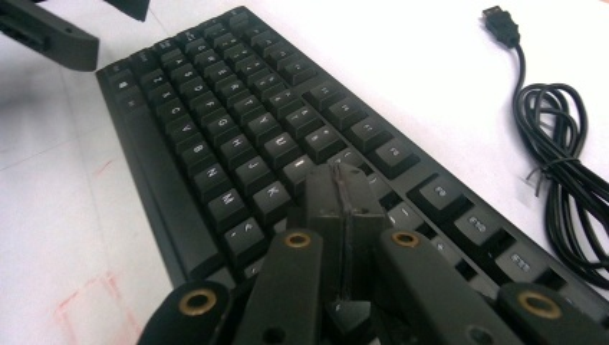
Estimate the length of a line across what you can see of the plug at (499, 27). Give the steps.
Physical span ≈ 1.7 cm
Edge pixels: (493, 35), (510, 17)
Span in pixels = √((510 - 493)² + (35 - 17)²) = 25 px
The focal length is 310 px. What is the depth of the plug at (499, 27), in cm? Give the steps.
Distance = focal length · physical span / span in pixels = 310 · 1.7 / 25 = 21.1 cm
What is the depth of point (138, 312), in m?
0.137
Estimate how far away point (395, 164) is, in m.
0.143
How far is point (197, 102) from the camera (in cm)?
18.7
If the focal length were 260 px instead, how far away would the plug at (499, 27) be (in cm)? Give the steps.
Distance = focal length · physical span / span in pixels = 260 · 1.7 / 25 = 17.7 cm
